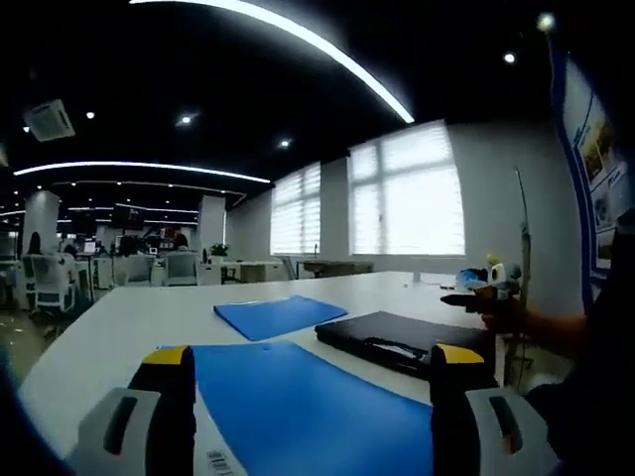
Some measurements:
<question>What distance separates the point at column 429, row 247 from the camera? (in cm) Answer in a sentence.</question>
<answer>The estimated depth of the point at column 429, row 247 from the camera is 229.6 cm.</answer>
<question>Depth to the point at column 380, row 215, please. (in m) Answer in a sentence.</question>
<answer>The z-distance from the camera to the point at column 380, row 215 is 2.818 m.</answer>
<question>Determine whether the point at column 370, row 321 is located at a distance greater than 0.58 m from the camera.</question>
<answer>no</answer>
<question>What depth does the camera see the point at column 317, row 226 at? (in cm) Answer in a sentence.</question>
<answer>In camera coordinates, the point at column 317, row 226 has a depth of 377.9 cm.</answer>
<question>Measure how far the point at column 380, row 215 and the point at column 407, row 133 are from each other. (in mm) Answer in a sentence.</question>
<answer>The Euclidean distance from the point at column 380, row 215 to the point at column 407, row 133 measures 1295 mm.</answer>
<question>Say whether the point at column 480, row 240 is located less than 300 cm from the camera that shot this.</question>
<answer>yes</answer>
